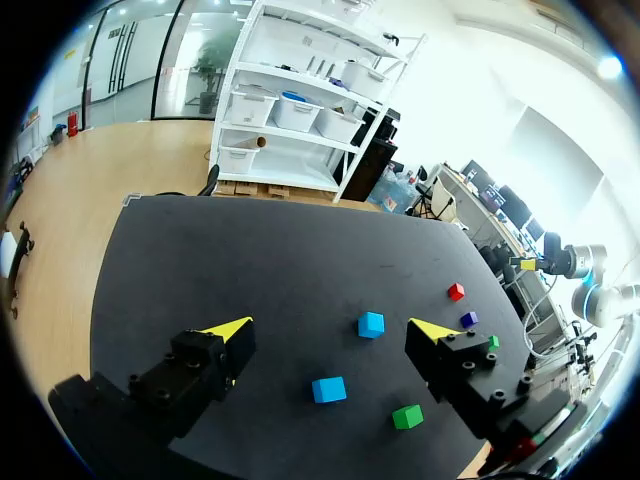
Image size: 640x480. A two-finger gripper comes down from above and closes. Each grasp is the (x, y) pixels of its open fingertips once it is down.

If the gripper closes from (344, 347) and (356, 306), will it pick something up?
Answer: No

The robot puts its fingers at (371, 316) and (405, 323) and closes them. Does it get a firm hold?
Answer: No

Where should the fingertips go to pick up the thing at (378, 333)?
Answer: [[364, 306], [369, 351]]

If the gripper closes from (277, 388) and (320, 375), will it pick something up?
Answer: No

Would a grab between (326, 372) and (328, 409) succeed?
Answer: Yes

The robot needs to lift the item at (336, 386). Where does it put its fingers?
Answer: [[319, 366], [331, 416]]

